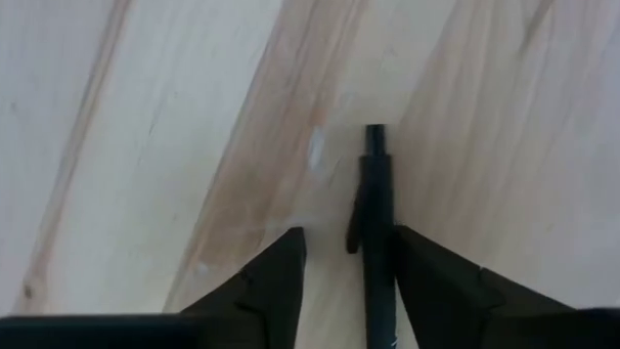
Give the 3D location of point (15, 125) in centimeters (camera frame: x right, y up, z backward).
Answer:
(-6.9, 1.1, -7.8)

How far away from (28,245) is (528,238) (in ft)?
0.389

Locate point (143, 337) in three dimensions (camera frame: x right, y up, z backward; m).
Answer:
(-0.017, -0.016, -0.033)

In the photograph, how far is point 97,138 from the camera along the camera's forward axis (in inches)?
3.03

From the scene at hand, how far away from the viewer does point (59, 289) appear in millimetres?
81

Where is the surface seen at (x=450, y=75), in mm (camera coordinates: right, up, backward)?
(29, 20, -68)

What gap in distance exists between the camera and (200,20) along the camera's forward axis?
0.071 metres

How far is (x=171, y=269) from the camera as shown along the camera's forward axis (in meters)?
0.082

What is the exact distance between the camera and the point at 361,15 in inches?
2.69

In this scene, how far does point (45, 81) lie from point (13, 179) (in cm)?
2.6

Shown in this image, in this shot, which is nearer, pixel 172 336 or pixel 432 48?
pixel 172 336

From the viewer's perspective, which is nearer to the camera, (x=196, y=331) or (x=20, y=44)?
(x=196, y=331)

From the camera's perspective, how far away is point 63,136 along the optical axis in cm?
7.7

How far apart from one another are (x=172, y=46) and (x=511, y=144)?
0.075 meters

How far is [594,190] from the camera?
0.237ft

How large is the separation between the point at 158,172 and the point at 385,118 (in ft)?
0.174

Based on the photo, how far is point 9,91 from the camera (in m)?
0.076

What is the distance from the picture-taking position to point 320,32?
0.069m

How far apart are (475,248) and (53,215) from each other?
0.099 m

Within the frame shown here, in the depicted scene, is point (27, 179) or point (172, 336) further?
point (27, 179)

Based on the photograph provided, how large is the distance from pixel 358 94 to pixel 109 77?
5.5cm
